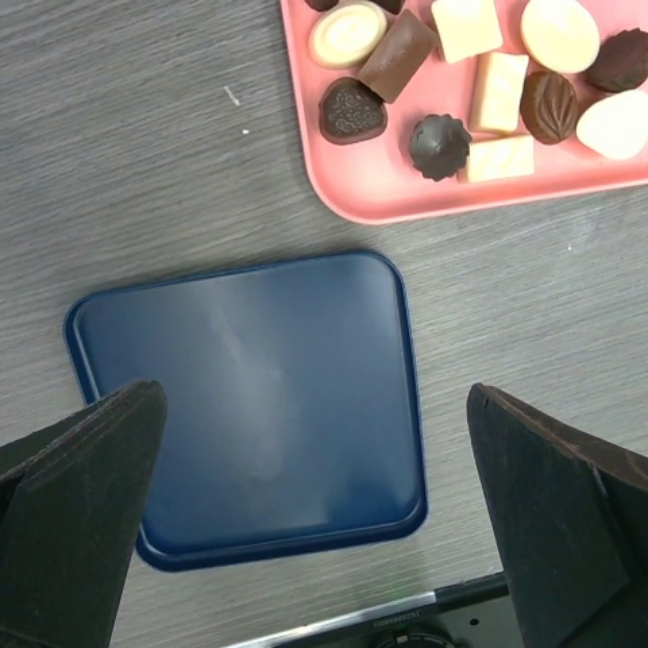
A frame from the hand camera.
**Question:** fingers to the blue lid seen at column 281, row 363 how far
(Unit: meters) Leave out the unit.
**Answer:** 0.157

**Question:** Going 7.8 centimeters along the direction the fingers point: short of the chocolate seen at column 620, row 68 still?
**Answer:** Yes.

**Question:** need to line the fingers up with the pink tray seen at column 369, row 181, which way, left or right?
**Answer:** right

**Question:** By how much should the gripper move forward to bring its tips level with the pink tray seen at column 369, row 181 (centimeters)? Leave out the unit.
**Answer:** 15.0

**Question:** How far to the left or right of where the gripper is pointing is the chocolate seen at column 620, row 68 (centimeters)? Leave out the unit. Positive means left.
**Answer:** -13.9

